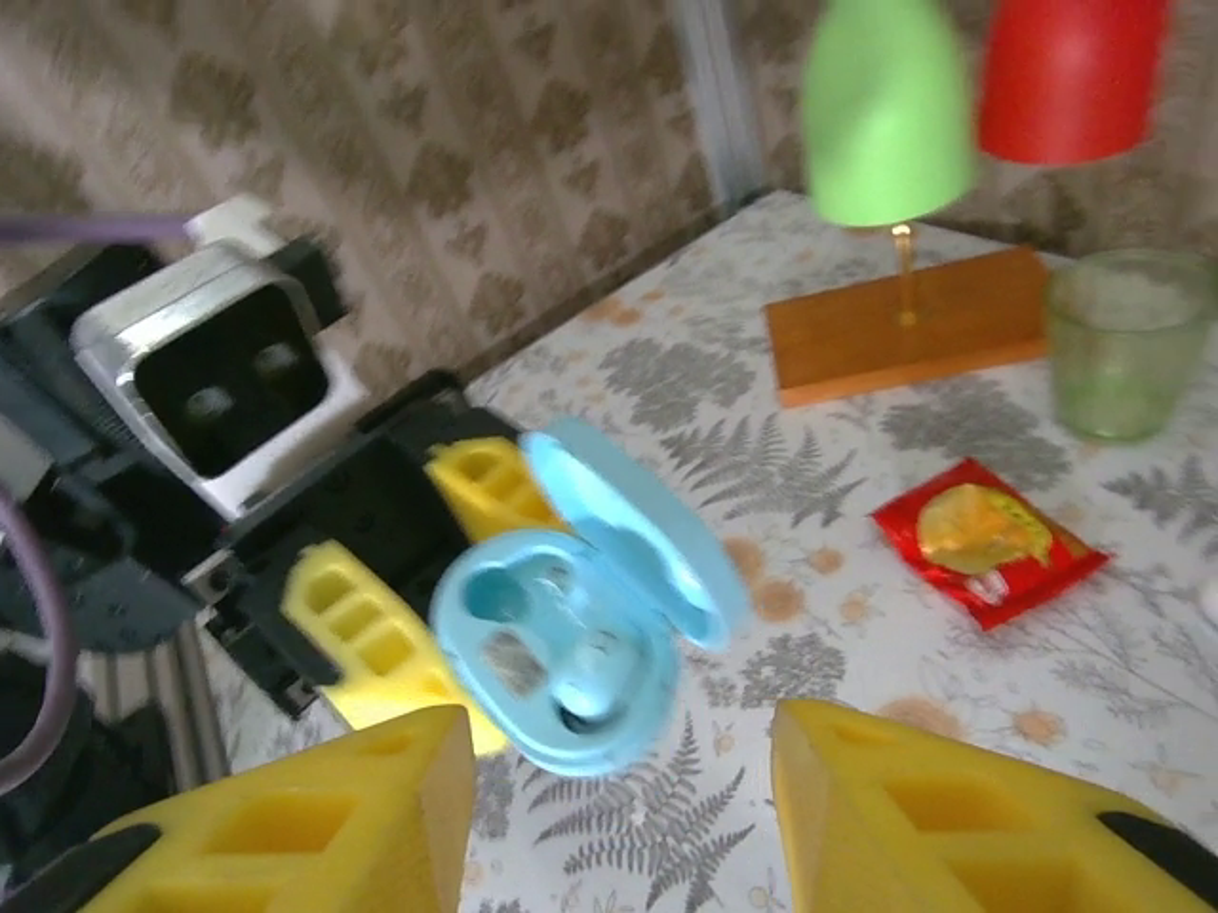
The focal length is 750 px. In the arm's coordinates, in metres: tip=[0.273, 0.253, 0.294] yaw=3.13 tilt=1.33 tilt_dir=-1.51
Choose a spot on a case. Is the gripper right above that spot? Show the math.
Case: at (562, 657)
Going straight down, the gripper lands: below the picture
Gap right in the picture ≈ -0.026 m
Gap up in the picture ≈ 0.046 m
Picture right, in the arm's axes = (cos(yaw), sin(yaw)) = (cos(3.13), sin(3.13)) = (-1.000, 0.012)
Picture up, in the arm's axes = (-sin(yaw), cos(yaw)) = (-0.012, -1.000)
Move = gap right · picture right + gap up · picture up = -0.026 · (-1.000, 0.012) + 0.046 · (-0.012, -1.000) = (0.025, -0.046) m
New position = tip + move = (0.273, 0.253) + (0.025, -0.046) = (0.298, 0.207) m
Length of the move = √(0.025² + (-0.046)²) = 0.052 m
Lined up (within 0.02 m)? 0.052 ≥ 0.02, so no
